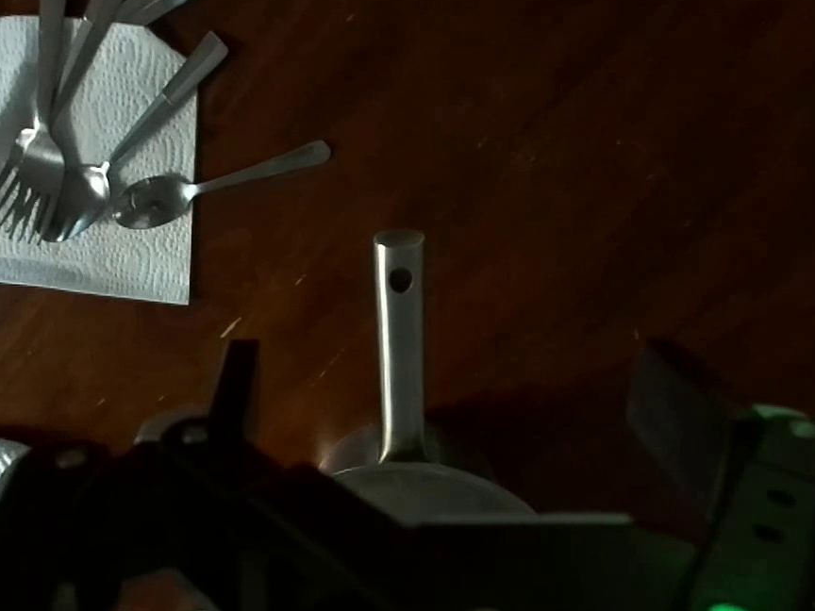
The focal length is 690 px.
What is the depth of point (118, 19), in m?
0.392
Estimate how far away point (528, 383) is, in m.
0.457
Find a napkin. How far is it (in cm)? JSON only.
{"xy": [114, 262], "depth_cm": 44.9}
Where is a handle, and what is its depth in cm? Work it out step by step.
Location: (303, 158)
Opposite edges: (212, 179), (330, 149)
Size in pixels = sqrt((330 - 212)^2 + (179 - 149)^2) = 122 px
Actual size: about 7.4 cm
Distance = focal length * actual size / size in pixels = 690 * 7.4 / 122 = 41.9 cm
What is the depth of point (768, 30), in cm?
37.5
